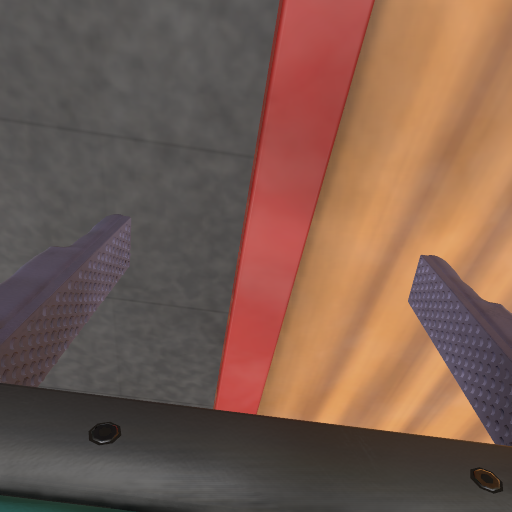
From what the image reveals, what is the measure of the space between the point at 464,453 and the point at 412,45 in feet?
0.539

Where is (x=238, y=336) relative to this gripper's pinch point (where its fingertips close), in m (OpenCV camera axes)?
(-0.018, 0.045, 0.056)

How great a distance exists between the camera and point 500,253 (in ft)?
0.837

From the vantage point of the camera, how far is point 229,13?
0.954m

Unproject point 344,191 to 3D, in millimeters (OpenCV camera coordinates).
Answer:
(45, -33, 232)

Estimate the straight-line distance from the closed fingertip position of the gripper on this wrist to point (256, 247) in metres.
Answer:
0.015

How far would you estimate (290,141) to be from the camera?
18.3 centimetres

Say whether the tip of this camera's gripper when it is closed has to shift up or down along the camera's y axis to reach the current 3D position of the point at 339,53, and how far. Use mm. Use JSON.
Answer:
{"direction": "up", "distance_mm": 73}

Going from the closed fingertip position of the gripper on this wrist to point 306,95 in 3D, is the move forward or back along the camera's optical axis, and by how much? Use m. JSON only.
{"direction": "back", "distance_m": 0.038}

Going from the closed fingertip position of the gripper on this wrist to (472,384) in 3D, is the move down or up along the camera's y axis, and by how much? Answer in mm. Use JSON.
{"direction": "down", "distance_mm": 39}

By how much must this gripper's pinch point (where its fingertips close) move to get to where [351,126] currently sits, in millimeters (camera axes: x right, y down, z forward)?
(36, -61, 1)

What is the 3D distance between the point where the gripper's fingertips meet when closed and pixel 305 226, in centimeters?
2.2

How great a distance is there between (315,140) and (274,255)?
0.063 metres

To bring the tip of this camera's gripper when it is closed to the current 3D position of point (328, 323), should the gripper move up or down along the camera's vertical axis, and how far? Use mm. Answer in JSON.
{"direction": "down", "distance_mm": 42}

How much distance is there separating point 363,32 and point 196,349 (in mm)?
1624

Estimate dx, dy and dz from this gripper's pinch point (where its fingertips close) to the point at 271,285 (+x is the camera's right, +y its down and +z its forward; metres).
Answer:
(0.000, 0.013, 0.028)

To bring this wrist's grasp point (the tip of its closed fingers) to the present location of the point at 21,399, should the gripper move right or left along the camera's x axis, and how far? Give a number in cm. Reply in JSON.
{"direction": "left", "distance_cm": 4.5}

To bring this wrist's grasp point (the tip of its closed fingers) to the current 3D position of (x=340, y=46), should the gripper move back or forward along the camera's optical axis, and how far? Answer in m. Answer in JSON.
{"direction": "back", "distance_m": 0.049}

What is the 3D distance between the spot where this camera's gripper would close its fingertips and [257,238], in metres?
0.015

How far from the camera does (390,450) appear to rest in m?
0.073
